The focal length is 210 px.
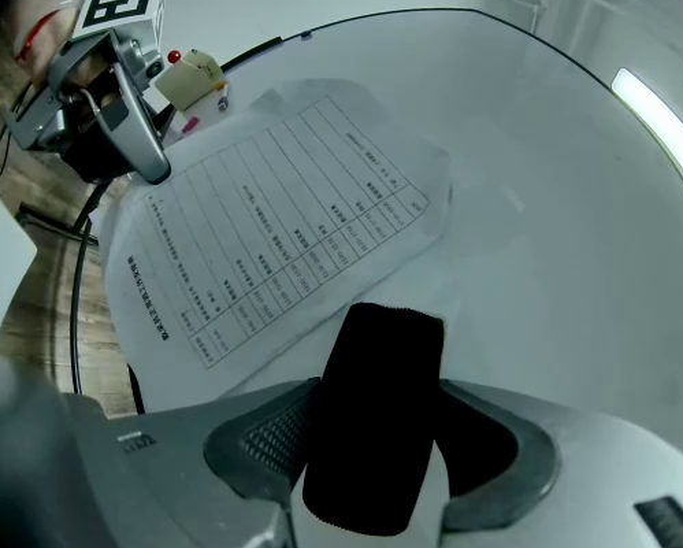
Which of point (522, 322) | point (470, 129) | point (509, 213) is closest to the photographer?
point (522, 322)

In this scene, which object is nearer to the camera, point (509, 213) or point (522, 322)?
point (522, 322)

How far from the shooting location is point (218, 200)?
17.0 centimetres

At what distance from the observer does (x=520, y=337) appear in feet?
0.304

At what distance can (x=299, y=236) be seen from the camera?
15.2cm

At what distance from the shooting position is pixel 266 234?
0.516 ft

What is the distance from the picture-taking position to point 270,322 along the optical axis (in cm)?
14.0

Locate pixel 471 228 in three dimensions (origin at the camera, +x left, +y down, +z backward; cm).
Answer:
(-8.6, -3.1, -12.0)

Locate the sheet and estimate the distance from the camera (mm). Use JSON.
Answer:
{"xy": [277, 233], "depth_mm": 156}

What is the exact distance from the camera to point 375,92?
18.7 centimetres

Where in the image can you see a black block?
[379,411]

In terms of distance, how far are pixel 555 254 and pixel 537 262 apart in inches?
0.76

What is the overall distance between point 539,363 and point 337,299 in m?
0.136

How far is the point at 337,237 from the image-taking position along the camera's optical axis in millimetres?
145

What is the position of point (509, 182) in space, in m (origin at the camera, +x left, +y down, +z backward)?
(-0.128, -0.073, -0.121)

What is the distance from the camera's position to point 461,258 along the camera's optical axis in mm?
116

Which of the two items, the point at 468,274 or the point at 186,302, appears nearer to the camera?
the point at 468,274

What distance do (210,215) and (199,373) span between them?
0.129 meters

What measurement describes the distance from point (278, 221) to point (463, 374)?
164mm
